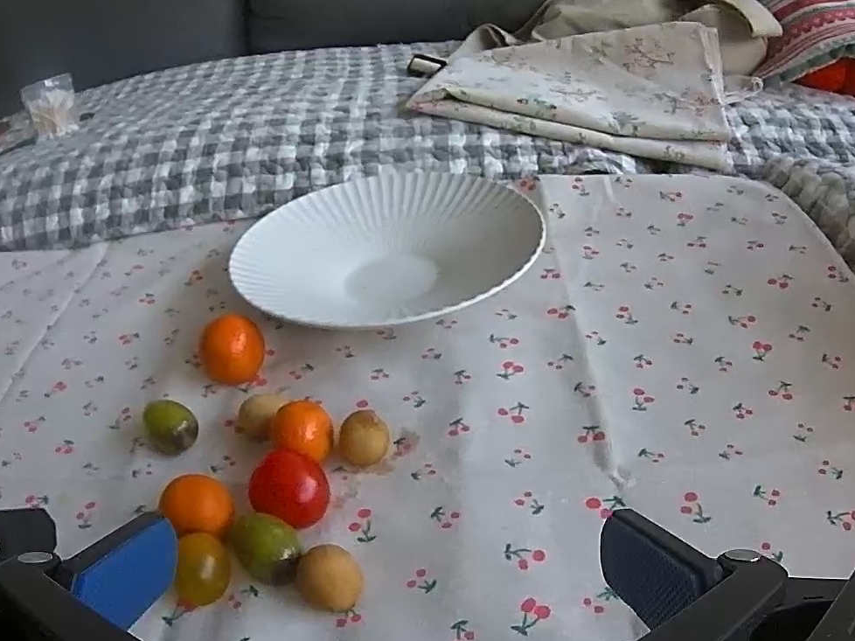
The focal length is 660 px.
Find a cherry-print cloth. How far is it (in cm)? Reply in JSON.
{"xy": [687, 360], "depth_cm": 35.4}
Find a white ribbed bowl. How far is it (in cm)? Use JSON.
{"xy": [377, 250], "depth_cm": 48.9}
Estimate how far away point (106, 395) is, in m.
0.406
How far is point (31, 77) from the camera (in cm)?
100.9
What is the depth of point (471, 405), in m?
0.348
